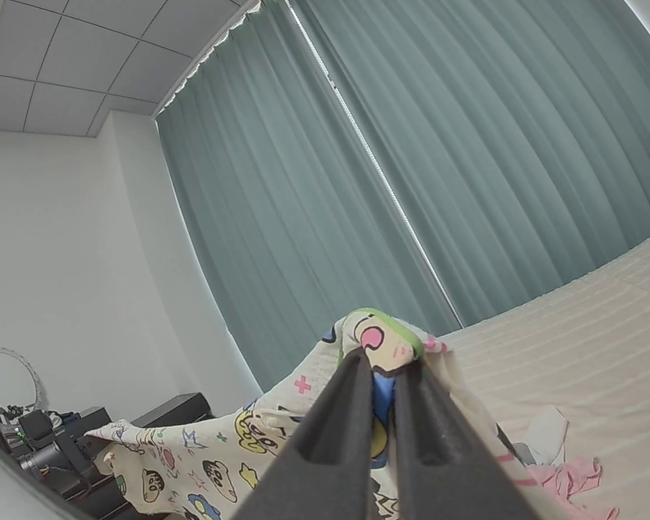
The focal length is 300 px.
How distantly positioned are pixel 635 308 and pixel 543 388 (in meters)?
0.351

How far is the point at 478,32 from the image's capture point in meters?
1.076

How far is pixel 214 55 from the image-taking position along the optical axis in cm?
201.3

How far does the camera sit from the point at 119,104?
2.144 m

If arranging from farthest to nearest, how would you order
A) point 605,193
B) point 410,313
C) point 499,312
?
point 410,313 > point 499,312 > point 605,193

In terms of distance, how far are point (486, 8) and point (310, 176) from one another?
1380 mm

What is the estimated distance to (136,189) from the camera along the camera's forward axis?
7.245 ft

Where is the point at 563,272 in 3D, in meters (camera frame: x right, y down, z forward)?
(1.127, 0.114, 1.165)

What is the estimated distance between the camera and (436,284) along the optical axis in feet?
4.944

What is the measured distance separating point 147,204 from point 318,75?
168.9 centimetres

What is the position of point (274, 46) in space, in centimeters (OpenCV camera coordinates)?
(-39.3, -141.4, 169.9)

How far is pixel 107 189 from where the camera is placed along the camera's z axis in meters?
2.313

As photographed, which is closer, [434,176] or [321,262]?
[434,176]

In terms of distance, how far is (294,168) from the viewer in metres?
1.801

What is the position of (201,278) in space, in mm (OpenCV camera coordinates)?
(-1015, 171, 2447)

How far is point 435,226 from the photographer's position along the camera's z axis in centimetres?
144.2

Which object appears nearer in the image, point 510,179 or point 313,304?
point 510,179

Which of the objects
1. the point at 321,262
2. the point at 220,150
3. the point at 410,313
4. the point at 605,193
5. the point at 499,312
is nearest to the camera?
the point at 605,193

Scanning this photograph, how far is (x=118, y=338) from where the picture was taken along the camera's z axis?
216.8 centimetres

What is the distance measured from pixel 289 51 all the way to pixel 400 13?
2.538 feet

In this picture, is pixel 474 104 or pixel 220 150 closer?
pixel 474 104

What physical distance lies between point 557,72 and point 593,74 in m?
0.190

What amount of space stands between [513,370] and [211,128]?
2388 mm
